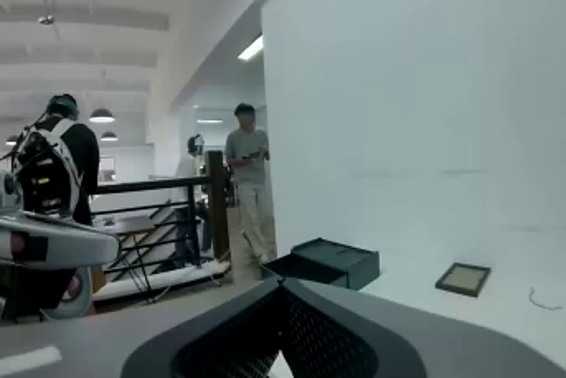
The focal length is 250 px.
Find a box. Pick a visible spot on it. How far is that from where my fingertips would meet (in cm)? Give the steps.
Where the fingertips would meet: at (270, 278), depth ≈ 10.7 cm
Box: at (324, 263), depth ≈ 65.2 cm
Forward = object depth - fingertip depth = 65.2 - 10.7 = 54.5 cm
Right of the fingertips ≈ 11.2 cm
Down from the fingertips ≈ 22.9 cm
Straight-line distance = √(forward² + right² + down²) = √(54.5² + 11.2² + 22.9²) = 60.2 cm
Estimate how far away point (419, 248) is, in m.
0.718
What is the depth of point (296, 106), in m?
1.190
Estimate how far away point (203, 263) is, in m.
2.331
